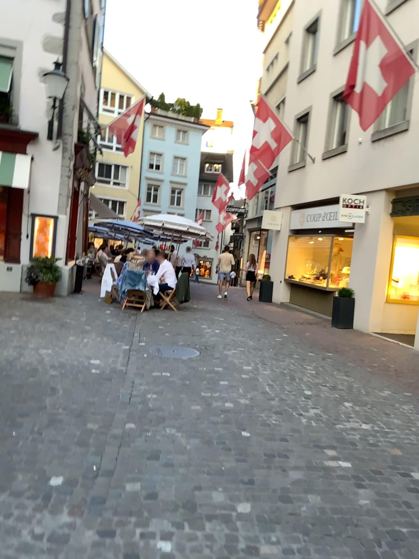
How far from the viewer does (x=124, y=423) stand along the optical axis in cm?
373

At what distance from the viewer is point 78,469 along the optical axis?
114 inches

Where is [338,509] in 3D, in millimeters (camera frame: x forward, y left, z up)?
(2680, -751, -1364)

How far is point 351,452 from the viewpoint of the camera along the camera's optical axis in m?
3.50

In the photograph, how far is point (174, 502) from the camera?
2623 millimetres

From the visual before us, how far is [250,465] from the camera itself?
3158 millimetres

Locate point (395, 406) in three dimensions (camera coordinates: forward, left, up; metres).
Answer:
(4.76, -1.92, -1.37)

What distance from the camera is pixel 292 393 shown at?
4.92 metres

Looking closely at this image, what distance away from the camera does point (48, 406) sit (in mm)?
3891

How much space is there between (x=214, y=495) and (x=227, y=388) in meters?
2.17

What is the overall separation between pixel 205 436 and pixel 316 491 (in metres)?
1.02

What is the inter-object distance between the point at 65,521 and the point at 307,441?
2.00 meters

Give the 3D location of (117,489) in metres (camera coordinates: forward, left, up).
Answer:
(2.72, 0.53, -1.27)

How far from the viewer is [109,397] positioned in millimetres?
4285

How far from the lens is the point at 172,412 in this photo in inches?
161
